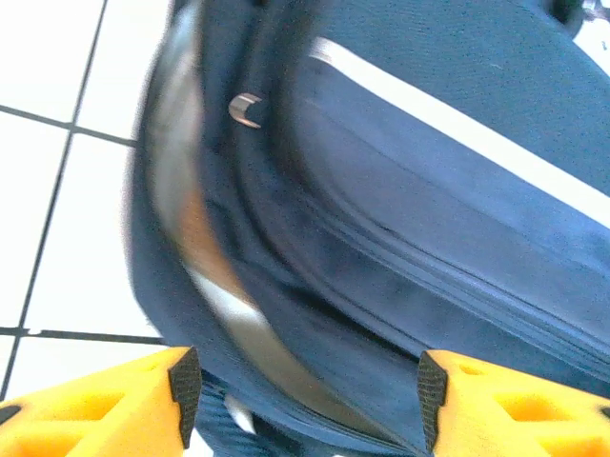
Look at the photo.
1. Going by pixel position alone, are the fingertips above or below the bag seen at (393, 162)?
below
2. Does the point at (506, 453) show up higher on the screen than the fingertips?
no
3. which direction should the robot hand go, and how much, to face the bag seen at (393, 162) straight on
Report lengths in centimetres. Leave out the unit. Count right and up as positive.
+3.5, +2.9
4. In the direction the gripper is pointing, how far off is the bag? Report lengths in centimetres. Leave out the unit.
8.1
